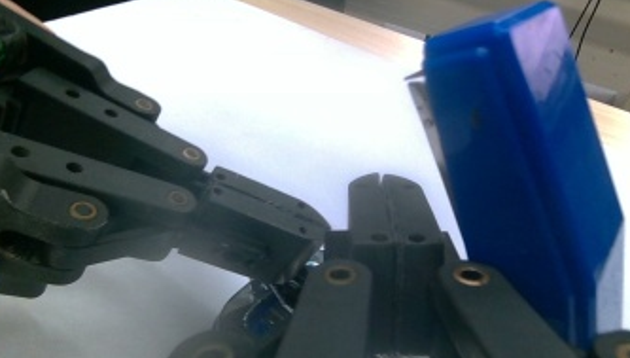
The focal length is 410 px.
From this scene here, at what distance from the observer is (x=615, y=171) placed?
0.713 feet

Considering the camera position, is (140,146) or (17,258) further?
(140,146)

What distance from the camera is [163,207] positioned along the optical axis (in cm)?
10.3

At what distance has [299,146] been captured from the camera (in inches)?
9.27

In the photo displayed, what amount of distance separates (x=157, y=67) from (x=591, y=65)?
1268 millimetres

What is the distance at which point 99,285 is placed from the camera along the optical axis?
0.17 m

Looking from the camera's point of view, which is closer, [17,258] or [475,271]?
[475,271]

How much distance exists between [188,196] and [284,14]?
380 mm

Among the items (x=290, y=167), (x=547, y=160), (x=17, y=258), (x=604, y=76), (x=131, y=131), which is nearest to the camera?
(x=547, y=160)

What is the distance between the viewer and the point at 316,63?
1.024ft

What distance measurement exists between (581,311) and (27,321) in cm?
17.8

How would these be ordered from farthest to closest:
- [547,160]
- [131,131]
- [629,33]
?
[629,33], [131,131], [547,160]

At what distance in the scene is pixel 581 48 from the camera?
1.14m

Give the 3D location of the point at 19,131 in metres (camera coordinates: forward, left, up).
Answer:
(0.116, 0.079, 0.013)

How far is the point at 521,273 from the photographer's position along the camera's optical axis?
69mm

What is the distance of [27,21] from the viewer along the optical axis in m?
0.12

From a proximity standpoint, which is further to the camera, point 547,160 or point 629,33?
point 629,33

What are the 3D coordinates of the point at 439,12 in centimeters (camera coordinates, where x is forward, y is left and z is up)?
(131.9, -41.0, 54.4)

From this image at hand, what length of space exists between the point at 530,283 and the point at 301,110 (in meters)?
0.21

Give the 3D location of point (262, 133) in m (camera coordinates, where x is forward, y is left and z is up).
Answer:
(0.245, 0.031, 0.027)

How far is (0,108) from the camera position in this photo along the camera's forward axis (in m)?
0.11

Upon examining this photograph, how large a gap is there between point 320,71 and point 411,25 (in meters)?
1.24

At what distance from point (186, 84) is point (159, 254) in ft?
0.66
